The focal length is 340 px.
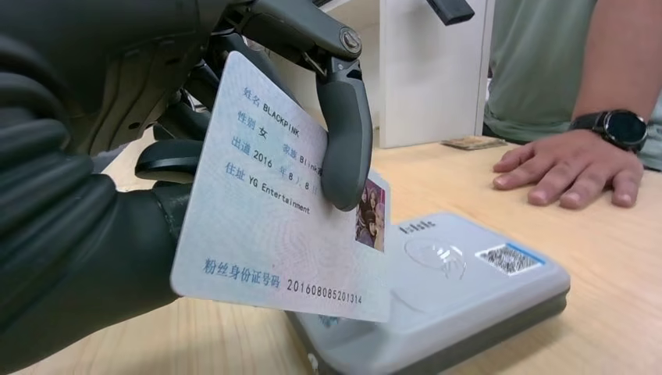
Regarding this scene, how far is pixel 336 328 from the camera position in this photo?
12.4 centimetres

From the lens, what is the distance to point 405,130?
1.658 ft

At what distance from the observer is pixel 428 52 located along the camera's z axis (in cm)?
48.1

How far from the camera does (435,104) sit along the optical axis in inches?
20.10

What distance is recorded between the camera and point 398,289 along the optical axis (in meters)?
0.14

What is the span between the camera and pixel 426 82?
49.4 cm

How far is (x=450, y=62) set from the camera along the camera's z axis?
499 millimetres

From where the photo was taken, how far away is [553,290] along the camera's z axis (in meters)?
0.14
